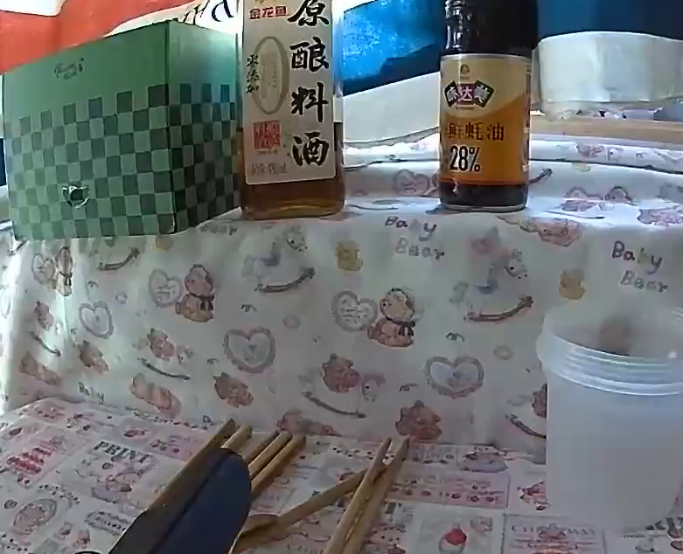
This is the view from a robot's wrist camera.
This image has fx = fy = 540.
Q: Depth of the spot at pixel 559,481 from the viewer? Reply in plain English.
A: Depth: 251 mm.
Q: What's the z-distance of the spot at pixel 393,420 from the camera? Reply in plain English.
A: Roughly 339 mm from the viewpoint.
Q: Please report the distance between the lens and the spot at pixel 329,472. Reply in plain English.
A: The depth is 316 mm.
